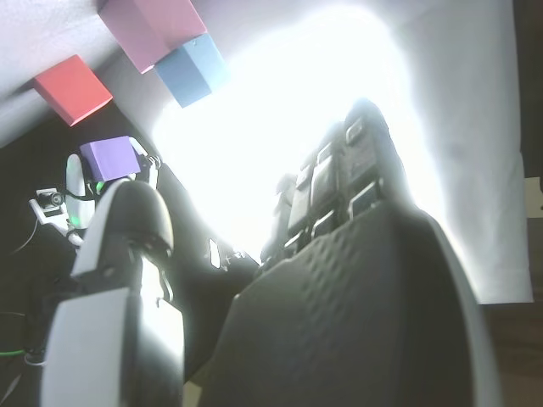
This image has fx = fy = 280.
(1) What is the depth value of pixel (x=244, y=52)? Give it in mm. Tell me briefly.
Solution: I'd say 421 millimeters.
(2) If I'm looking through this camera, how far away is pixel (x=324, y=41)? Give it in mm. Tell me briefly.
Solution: Close to 380 millimeters.
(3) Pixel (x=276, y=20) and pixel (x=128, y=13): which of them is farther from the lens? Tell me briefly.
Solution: Pixel (x=276, y=20) is farther.
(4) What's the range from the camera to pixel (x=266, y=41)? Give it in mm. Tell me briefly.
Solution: Its depth is about 400 millimeters.
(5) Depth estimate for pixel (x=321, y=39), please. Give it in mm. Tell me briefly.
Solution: I'd estimate 379 millimeters.
